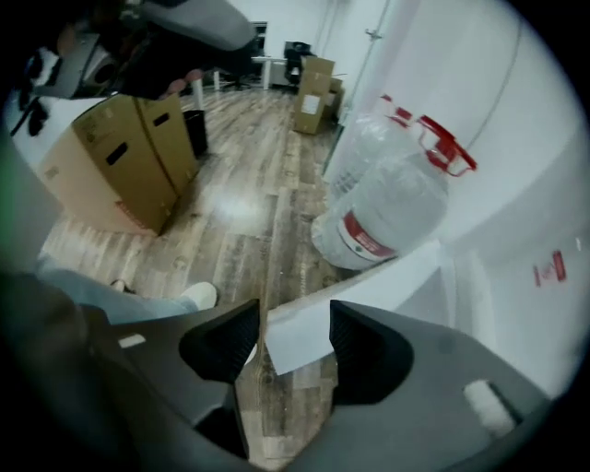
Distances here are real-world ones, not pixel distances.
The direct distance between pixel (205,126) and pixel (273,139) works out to 530 mm.
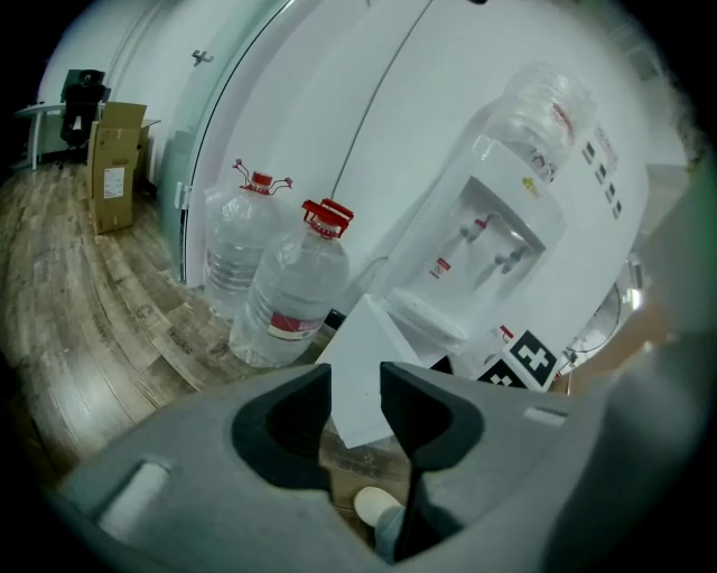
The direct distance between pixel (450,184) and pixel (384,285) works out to 257 mm.
